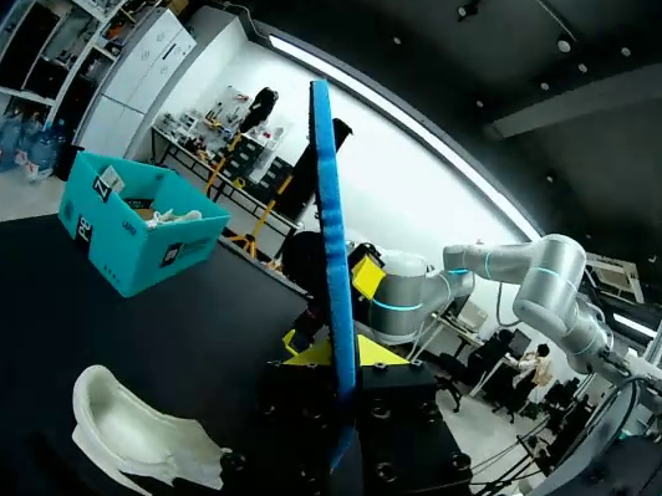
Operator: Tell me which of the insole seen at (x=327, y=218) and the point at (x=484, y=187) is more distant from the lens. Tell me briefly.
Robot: The more distant is the point at (x=484, y=187).
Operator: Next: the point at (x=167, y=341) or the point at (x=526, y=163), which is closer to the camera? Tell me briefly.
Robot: Closer: the point at (x=167, y=341)
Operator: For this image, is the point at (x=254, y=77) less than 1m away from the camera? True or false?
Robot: False
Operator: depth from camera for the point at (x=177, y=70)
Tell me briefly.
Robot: Roughly 2.31m from the viewpoint.
